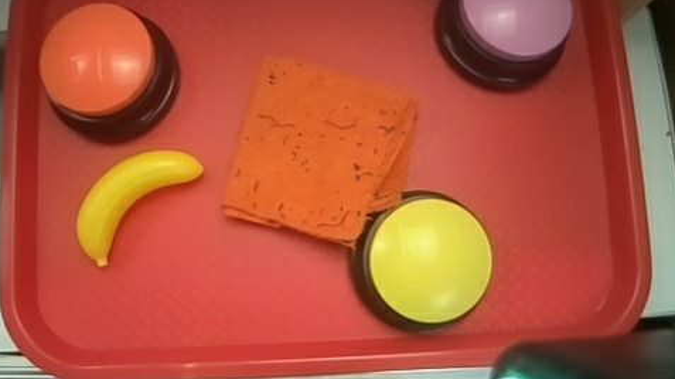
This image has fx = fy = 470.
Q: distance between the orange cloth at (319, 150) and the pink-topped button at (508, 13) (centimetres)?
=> Estimated: 14.1 cm.
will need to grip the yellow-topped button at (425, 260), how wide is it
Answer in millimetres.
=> Roughly 73 mm.
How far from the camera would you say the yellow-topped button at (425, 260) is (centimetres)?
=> Depth: 26.9 cm.
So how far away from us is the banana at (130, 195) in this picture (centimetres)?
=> Depth: 28.6 cm.
